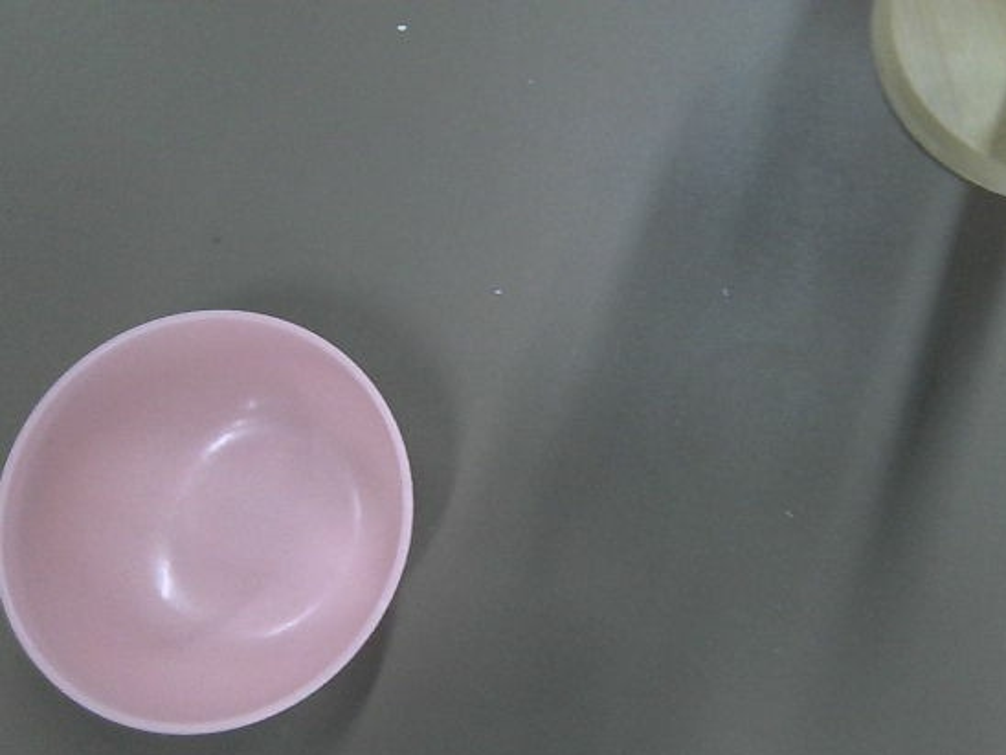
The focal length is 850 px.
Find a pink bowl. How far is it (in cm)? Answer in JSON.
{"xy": [206, 485], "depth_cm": 32.4}
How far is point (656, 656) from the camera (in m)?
0.314
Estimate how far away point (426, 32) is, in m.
0.368
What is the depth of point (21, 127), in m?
0.361
